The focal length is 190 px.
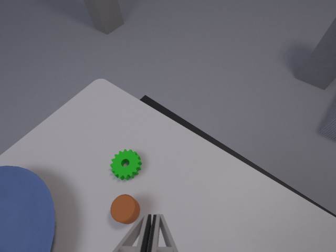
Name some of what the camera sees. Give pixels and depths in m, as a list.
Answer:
- cylinder (125, 209): 0.201 m
- gear (122, 161): 0.245 m

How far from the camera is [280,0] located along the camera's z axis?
1.97 meters

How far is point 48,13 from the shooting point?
7.174 feet

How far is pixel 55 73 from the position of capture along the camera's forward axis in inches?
63.84

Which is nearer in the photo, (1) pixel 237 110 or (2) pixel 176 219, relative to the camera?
(2) pixel 176 219

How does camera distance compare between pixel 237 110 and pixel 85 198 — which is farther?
pixel 237 110

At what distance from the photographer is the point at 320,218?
0.669 feet

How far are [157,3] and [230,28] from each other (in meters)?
0.90

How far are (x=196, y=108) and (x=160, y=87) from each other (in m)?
0.34

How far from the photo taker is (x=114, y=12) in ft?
5.91

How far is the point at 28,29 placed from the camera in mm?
2029

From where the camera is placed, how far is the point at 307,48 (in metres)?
1.56

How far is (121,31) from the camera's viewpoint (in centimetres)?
188.5

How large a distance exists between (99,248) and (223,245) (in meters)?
0.13

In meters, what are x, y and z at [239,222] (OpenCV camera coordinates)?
(0.078, 0.106, 0.207)

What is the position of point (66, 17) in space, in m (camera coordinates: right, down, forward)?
(-1.128, -1.204, 2.106)

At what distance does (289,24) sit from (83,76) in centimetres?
189.9

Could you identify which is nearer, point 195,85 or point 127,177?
point 127,177
